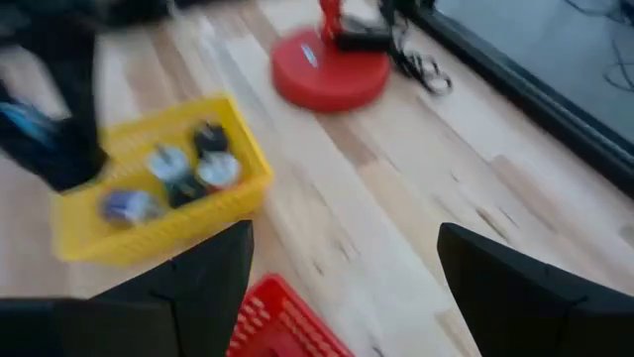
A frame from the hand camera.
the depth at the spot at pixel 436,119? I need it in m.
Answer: 0.373 metres
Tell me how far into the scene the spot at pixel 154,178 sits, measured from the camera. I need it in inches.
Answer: 12.2 inches
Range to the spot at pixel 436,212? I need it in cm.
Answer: 30.3 centimetres
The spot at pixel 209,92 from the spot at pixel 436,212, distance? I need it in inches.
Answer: 11.4 inches
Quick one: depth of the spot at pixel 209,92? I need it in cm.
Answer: 38.6 centimetres
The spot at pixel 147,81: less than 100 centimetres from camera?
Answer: yep
